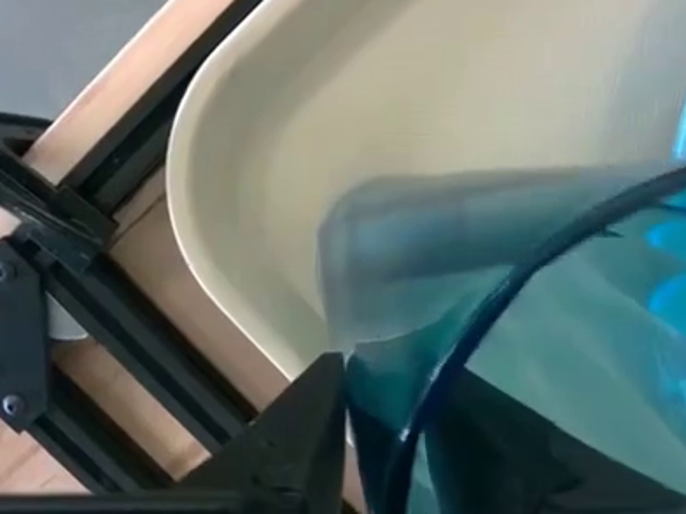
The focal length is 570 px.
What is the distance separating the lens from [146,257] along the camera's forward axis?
25.9 centimetres

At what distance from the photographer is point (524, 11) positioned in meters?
0.237

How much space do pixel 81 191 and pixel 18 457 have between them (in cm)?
14.2

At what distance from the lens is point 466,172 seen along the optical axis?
24.6cm

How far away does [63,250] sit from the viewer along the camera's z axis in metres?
0.241

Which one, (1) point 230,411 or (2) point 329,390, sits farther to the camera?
(1) point 230,411

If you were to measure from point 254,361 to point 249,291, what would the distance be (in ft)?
0.119

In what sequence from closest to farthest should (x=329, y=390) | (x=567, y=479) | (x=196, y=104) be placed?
(x=567, y=479) → (x=329, y=390) → (x=196, y=104)

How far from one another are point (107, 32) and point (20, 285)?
1.092 meters

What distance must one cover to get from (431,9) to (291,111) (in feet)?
0.235

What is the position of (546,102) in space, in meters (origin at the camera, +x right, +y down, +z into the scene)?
(0.085, -0.065, 0.241)

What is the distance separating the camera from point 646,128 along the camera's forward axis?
0.781 ft

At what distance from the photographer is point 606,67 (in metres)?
0.237

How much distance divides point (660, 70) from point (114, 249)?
0.812ft

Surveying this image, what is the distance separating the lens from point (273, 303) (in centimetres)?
25.2

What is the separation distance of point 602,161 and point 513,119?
4.1 centimetres

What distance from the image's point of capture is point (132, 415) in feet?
0.873

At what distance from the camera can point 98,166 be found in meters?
0.247

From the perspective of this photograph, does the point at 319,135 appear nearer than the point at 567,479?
No

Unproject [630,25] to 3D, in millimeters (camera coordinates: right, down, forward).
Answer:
(117, -94, 234)

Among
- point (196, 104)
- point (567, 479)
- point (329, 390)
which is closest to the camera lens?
point (567, 479)

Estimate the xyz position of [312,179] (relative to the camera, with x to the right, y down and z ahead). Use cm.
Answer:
(-1.4, -3.4, 25.1)
